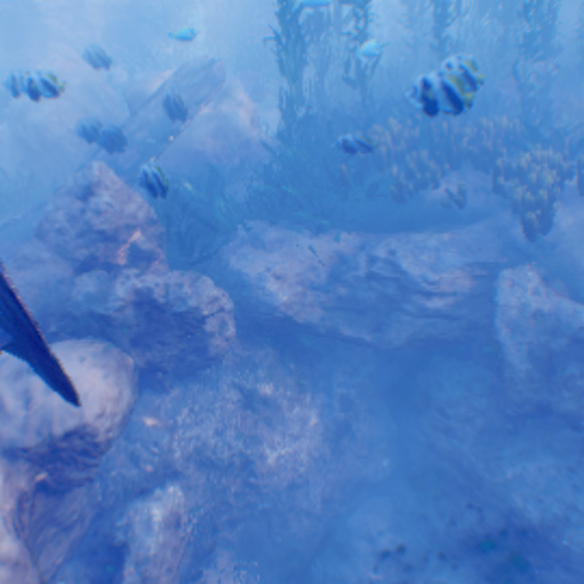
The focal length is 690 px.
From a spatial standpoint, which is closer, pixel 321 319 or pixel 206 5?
pixel 321 319

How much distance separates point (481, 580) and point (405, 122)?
29.5ft

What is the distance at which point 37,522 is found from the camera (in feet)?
28.3

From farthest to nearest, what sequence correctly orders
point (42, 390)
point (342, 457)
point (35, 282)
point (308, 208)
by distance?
point (308, 208) > point (342, 457) > point (35, 282) > point (42, 390)

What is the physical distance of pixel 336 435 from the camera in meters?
12.8

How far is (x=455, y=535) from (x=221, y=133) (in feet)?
32.2

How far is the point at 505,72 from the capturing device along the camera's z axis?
1725 centimetres

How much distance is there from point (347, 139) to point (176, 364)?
450cm

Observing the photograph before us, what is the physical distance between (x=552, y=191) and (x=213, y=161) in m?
7.58

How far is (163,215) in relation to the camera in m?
12.5

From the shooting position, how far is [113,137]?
40.7 feet

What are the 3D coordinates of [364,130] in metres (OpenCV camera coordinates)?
(1.48, -3.44, 14.95)

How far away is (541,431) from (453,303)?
267 centimetres

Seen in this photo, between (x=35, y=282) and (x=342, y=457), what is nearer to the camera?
(x=35, y=282)

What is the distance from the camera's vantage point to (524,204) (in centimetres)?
1162

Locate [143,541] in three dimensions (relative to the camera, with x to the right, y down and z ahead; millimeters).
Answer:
(-2104, 3492, 9533)

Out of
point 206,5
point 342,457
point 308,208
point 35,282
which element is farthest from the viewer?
point 206,5

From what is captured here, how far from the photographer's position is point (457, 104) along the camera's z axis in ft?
27.3

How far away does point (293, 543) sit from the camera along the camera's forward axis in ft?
42.4

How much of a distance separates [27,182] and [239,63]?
370 inches

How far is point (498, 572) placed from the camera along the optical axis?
12822 mm

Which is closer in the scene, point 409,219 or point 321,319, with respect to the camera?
point 321,319

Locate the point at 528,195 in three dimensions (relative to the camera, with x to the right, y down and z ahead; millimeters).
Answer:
(3790, -1564, 11581)
